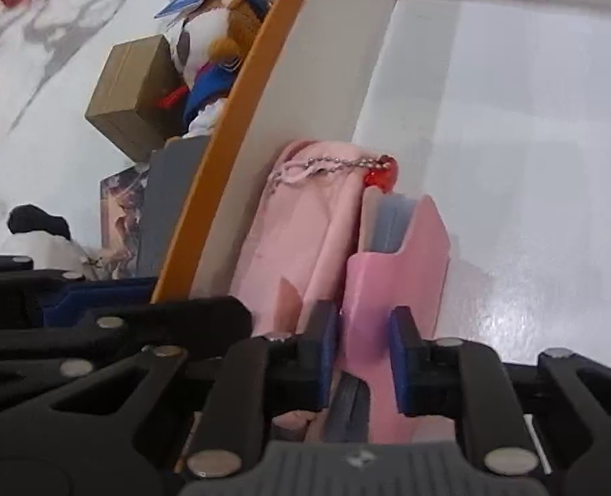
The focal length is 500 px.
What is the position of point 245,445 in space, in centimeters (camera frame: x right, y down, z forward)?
(-0.9, 2.7, 6.6)

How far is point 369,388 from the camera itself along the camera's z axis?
5.14 inches

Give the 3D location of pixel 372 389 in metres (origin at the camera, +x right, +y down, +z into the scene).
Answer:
(0.017, 0.038, 0.130)

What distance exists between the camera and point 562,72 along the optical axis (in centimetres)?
23.4

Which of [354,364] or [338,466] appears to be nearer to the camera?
[338,466]

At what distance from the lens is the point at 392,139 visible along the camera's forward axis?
0.875ft

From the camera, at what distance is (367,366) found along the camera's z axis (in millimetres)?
130

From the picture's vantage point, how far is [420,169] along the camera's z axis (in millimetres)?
251

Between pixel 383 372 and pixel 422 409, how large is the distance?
35 mm

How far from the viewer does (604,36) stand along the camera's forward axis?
23.0cm

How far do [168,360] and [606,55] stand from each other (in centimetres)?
26.5

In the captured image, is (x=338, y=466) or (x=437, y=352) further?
(x=437, y=352)

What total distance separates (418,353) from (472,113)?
187 mm

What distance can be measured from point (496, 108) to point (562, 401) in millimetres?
207

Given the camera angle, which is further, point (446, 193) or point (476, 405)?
point (446, 193)

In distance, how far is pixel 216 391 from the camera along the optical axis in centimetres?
8.1

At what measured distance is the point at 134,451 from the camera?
0.062m

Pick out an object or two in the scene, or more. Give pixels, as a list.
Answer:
- pink pouch (292, 215)
- pink card holder (407, 256)
